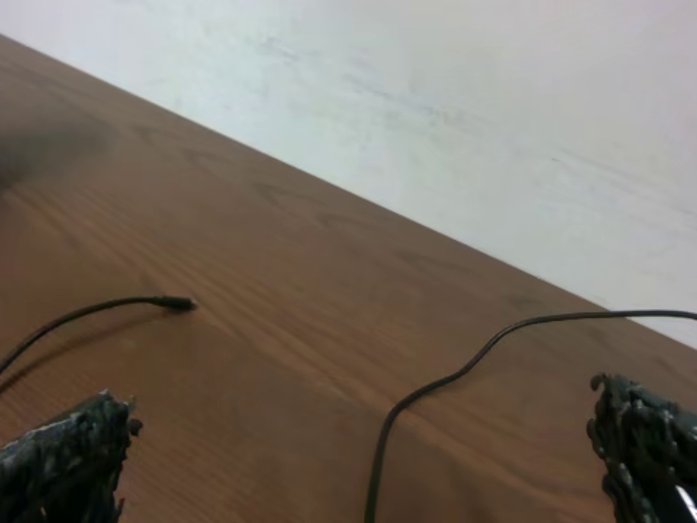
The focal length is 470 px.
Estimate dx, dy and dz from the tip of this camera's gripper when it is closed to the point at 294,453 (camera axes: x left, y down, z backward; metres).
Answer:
(0.033, 0.083, -0.191)

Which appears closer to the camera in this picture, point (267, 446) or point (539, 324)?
point (267, 446)

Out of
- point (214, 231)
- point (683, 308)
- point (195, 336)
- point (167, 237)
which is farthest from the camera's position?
point (683, 308)

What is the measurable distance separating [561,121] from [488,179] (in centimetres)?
10.0

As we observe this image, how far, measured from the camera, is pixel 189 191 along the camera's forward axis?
52.6cm

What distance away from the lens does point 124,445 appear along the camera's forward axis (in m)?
0.092

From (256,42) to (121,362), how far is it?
481mm

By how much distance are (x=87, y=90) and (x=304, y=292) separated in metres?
0.525

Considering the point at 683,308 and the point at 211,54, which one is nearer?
the point at 683,308

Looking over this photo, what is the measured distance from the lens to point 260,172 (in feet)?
2.047

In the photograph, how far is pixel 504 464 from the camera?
1.065 feet

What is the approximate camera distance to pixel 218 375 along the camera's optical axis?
12.57 inches

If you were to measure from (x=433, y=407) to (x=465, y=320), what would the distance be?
133mm

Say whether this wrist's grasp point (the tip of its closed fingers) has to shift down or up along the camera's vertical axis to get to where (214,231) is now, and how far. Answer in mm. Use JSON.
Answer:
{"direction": "up", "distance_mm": 64}

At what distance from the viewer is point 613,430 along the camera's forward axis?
90mm

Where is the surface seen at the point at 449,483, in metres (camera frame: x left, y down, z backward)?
(-0.064, 0.141, -0.299)

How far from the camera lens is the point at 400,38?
0.548 meters

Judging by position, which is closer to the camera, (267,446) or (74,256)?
(267,446)

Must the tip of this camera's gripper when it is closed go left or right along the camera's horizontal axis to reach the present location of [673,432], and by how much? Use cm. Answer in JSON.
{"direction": "right", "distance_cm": 5.2}

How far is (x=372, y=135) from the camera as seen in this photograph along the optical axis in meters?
0.605

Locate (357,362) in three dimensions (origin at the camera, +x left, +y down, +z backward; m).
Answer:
(-0.007, 0.079, -0.370)

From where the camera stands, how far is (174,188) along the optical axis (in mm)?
523

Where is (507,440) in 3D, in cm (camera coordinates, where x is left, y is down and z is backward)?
(-11.6, 13.1, -34.4)

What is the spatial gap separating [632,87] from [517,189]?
151 mm

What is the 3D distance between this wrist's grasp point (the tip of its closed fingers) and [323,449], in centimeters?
21.6

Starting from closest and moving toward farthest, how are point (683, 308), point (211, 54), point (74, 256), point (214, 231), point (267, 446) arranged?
point (267, 446)
point (74, 256)
point (214, 231)
point (683, 308)
point (211, 54)

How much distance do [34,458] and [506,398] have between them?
368 millimetres
